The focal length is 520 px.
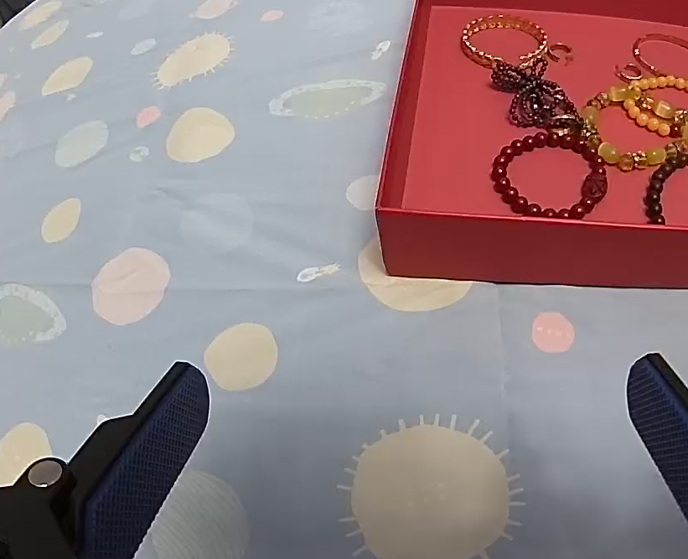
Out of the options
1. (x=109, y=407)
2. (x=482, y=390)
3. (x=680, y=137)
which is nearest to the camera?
(x=482, y=390)

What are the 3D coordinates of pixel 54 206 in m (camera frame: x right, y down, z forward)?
(-0.192, -0.041, 0.299)

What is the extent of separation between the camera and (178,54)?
14.24 inches

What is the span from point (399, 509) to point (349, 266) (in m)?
0.112

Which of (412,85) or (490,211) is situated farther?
(412,85)

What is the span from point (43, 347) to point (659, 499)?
0.302 meters

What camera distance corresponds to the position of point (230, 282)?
250 millimetres

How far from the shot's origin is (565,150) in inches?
10.13

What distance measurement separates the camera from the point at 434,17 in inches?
13.20

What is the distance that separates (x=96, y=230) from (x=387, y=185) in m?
0.181

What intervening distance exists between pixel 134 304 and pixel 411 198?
6.03 inches

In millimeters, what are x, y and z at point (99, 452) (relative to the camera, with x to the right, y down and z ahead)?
(-44, 32, 82)

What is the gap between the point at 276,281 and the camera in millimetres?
246

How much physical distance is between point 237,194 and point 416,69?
125mm

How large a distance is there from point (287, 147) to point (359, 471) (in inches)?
7.19

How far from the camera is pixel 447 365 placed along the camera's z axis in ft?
0.694

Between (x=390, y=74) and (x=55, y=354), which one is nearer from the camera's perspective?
(x=55, y=354)

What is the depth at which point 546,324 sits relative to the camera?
8.34 inches

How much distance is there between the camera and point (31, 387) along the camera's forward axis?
0.236 metres

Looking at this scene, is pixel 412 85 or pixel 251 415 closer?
pixel 251 415

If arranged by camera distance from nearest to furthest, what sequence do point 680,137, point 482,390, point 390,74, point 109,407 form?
point 482,390 → point 109,407 → point 680,137 → point 390,74

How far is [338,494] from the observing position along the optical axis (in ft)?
0.633

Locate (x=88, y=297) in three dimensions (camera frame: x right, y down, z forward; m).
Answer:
(-0.140, 0.014, 0.258)
